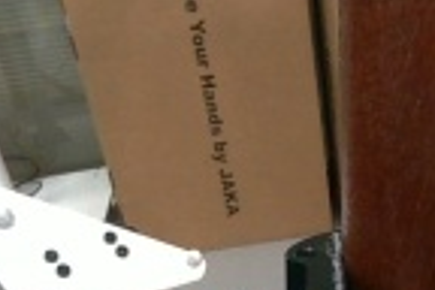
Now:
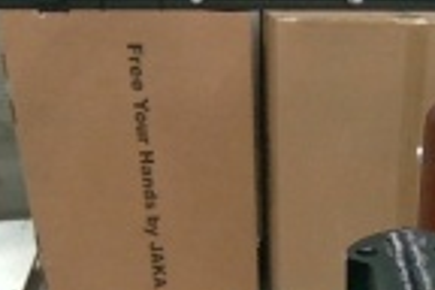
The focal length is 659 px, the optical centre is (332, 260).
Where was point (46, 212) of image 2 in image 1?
[117, 149]
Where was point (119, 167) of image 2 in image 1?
[182, 94]
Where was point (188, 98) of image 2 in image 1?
[244, 14]
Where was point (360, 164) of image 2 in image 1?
hidden
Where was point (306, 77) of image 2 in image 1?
out of view
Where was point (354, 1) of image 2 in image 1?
out of view
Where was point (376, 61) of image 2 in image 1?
out of view
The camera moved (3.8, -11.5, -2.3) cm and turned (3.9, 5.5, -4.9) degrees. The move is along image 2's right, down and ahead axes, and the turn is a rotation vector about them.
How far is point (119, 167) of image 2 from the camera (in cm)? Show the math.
Match in image 1: (182, 94)
Lens distortion: small
Without the rotation = (182, 94) rotated by (-3.9, -5.5, 4.9) degrees = (130, 122)
Disparity in y = 122 - 167 = -45 px
Pixels from centre = 122 - 260 = -138 px
Depth = (focal length × move down - pixels from centre × move ahead) / disparity = (659 × (-11.5) - (-138) × (-2.3)) / (-45) = (-7578.5 - 317.4) / (-45) = -7895.9 / (-45) = 175.5 cm
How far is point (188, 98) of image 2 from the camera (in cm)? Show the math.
Match in image 1: (244, 14)
Lens distortion: small
Without the rotation = (244, 14) rotated by (-3.9, -5.5, 4.9) degrees = (201, 51)
Disparity in y = 51 - 98 = -47 px
Pixels from centre = 51 - 260 = -209 px
Depth = (focal length × move down - pixels from centre × move ahead) / disparity = (659 × (-11.5) - (-209) × (-2.3)) / (-47) = (-7578.5 - 480.7) / (-47) = -8059.2 / (-47) = 171.5 cm
